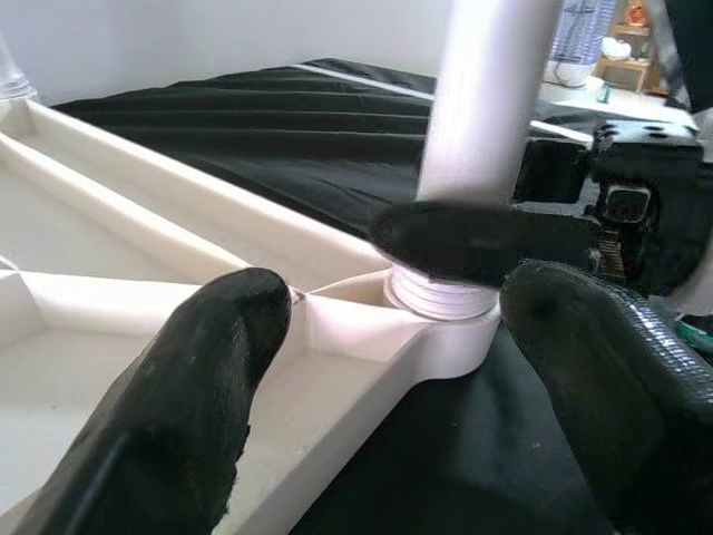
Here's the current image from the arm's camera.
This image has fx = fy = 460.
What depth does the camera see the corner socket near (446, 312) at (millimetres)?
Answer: 182 mm
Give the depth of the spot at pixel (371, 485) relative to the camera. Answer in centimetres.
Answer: 16.2 cm
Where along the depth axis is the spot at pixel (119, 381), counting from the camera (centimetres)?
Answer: 6.1 cm
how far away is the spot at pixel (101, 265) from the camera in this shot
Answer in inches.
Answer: 8.8 in
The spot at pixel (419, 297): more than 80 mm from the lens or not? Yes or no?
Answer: yes
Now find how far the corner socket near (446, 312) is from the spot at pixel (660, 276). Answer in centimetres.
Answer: 7.5 cm
